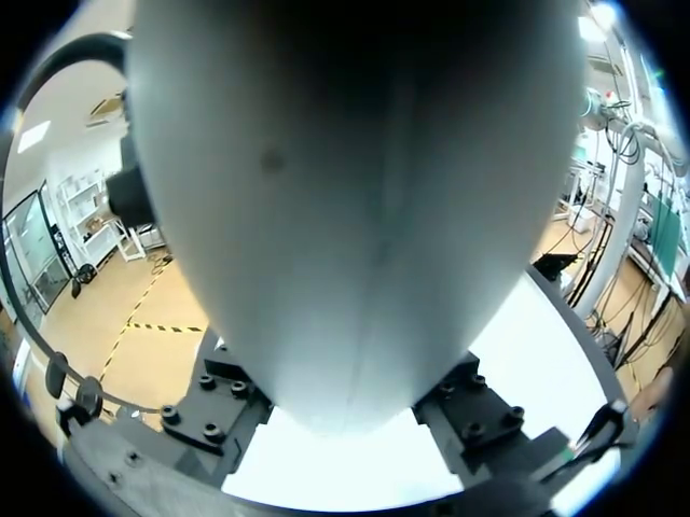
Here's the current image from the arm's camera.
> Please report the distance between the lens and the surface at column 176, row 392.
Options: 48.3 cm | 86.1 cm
86.1 cm
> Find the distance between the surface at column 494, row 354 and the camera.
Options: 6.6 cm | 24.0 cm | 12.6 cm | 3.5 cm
24.0 cm
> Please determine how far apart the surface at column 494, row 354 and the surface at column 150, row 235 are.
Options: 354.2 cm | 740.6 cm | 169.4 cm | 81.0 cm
354.2 cm
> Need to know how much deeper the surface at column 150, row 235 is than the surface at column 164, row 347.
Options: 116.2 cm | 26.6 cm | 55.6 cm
116.2 cm
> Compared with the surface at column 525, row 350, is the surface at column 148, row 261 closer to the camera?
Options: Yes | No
No
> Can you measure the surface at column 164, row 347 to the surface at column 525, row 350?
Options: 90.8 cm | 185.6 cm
185.6 cm
